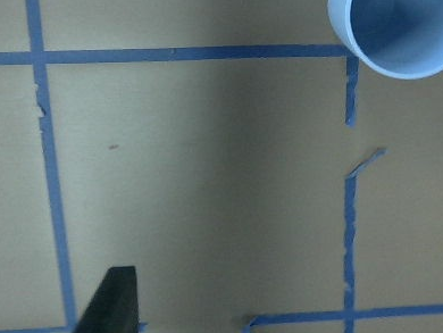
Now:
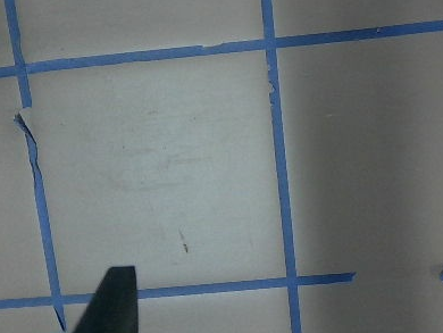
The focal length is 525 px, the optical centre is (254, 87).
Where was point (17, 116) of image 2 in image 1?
out of view
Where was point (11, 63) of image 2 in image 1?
out of view
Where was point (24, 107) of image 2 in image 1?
out of view
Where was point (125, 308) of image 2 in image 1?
on the gripper
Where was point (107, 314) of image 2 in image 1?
on the gripper
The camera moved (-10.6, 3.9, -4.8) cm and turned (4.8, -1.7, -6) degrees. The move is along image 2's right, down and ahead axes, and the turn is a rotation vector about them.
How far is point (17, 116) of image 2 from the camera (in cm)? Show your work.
Same point in image 1: out of view, so can't triangulate
Depth by eye ≈ 51.0 cm
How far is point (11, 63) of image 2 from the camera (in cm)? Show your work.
Same point in image 1: out of view, so can't triangulate
Depth by eye ≈ 50.3 cm
